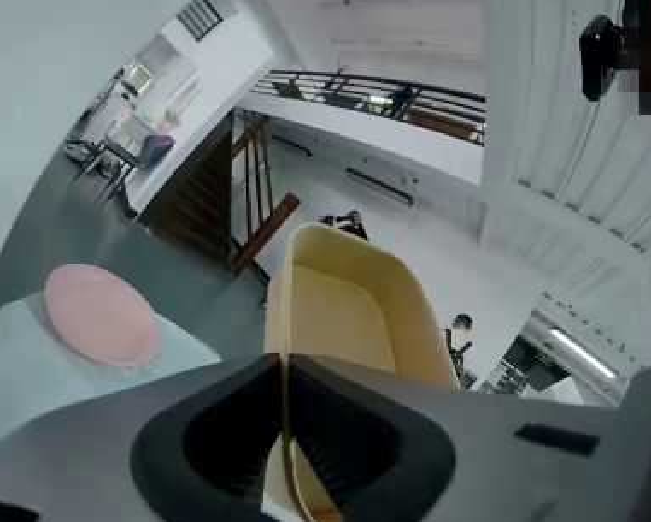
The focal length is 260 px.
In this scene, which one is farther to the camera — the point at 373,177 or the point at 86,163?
the point at 373,177

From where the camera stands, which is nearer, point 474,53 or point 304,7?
point 474,53

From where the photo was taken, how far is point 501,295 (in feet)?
9.745

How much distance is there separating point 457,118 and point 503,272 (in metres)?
2.019

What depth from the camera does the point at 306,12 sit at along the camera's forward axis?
4.894 m

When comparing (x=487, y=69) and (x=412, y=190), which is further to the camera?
(x=412, y=190)

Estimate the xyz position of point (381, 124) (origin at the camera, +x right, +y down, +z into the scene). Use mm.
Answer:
(762, -1716, 3029)

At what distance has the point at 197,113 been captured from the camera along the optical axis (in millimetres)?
2033

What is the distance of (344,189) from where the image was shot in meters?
4.279

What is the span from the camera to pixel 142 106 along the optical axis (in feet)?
8.650

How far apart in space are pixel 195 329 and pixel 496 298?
10.663 feet

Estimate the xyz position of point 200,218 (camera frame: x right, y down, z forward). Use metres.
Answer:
(-1.518, -0.506, 2.892)

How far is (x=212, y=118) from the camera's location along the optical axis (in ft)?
6.322

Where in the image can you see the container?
[344,312]

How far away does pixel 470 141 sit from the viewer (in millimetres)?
2717

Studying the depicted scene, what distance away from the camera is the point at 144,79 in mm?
3732

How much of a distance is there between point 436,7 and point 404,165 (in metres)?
3.930

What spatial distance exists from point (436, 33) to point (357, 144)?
12.310 feet
